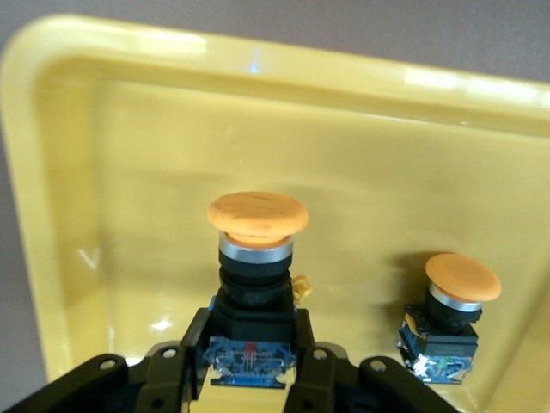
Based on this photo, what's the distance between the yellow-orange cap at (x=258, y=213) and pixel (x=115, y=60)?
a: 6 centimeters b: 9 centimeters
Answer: b
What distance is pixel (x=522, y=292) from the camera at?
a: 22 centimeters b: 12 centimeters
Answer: a
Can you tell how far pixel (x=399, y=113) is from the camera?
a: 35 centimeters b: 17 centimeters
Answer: b
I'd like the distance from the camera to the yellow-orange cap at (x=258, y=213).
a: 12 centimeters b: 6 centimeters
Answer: a
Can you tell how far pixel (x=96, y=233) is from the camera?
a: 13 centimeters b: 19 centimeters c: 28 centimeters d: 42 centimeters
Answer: b
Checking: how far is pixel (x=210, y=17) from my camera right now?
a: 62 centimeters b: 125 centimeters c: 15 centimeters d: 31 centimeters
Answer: c
